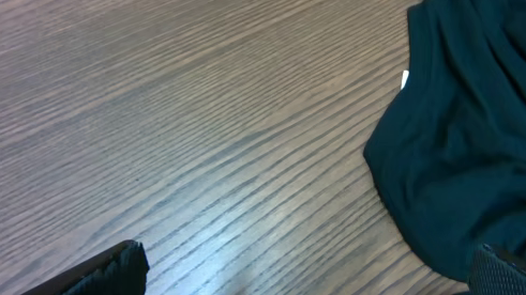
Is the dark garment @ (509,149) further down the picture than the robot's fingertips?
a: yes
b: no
b: no
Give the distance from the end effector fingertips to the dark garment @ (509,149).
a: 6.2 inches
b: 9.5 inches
b: 9.5 inches
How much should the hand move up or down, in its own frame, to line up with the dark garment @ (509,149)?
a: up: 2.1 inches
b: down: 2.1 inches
b: down: 2.1 inches
